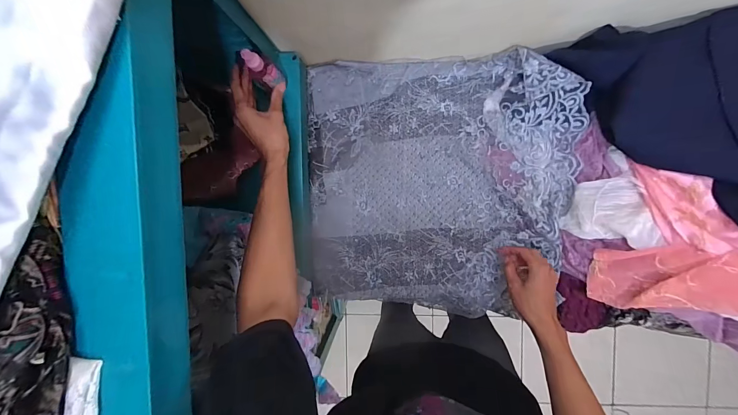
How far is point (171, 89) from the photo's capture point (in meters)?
0.239

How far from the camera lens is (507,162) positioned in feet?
2.109

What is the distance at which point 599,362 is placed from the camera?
1.374 metres

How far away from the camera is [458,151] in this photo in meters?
0.659

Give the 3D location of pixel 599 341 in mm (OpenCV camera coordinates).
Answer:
(1006, 585, 1375)

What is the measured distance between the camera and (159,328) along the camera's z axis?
0.224m

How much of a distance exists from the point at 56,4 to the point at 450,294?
66.7cm

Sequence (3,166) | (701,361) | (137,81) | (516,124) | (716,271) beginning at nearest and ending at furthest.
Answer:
(3,166) < (137,81) < (716,271) < (516,124) < (701,361)

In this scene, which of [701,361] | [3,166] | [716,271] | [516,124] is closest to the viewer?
[3,166]

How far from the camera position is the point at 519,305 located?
52.0cm

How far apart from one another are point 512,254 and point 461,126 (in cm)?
27.6

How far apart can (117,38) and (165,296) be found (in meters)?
0.174

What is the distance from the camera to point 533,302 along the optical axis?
50.4cm

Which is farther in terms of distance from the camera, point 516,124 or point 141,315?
point 516,124

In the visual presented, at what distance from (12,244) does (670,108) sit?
81.2 cm

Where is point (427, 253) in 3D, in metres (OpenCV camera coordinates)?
(0.126, 0.098, 0.674)

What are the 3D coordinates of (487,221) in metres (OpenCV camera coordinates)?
(0.249, 0.029, 0.661)

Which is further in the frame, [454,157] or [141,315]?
[454,157]

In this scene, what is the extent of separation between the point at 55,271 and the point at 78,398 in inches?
3.33

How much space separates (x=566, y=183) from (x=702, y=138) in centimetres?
18.8

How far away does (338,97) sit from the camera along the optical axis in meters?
0.665

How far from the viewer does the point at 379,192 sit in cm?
67.6

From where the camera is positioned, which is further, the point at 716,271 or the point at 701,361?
the point at 701,361
